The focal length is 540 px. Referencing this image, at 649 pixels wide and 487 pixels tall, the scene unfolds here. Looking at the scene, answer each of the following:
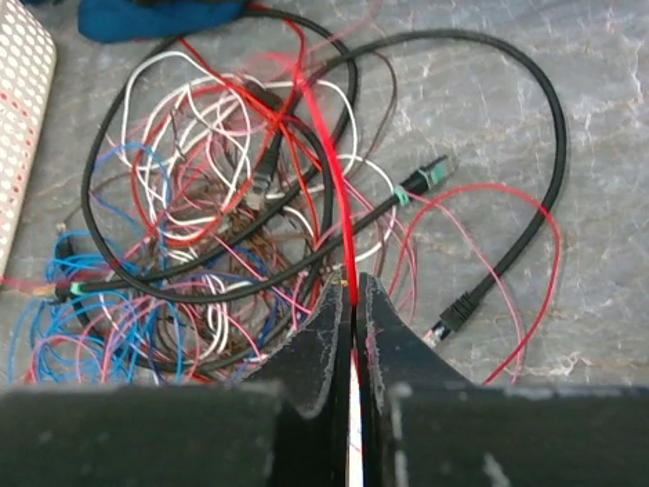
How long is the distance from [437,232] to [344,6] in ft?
0.680

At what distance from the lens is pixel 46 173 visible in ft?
1.589

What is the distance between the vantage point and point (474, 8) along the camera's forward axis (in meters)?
0.372

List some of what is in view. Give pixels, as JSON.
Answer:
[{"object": "cables", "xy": [200, 239]}, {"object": "thin red wire", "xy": [325, 141]}]

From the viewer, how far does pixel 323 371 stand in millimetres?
84

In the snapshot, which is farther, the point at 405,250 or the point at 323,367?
the point at 405,250

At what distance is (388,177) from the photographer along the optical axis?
1.167 ft

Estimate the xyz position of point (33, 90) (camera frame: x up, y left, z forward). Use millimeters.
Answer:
(136, 257, 486)

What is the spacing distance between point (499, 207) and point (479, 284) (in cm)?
5.1

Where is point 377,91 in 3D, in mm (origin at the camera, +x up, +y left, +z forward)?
(109, -39, 382)

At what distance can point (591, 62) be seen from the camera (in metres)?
0.328

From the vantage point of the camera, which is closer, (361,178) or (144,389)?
(144,389)

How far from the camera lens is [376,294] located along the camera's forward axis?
12.5cm

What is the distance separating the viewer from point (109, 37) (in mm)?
495

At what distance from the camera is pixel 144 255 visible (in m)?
0.405

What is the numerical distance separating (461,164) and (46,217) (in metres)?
0.346

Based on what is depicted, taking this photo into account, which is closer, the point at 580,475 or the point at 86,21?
the point at 580,475

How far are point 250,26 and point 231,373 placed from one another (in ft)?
0.922
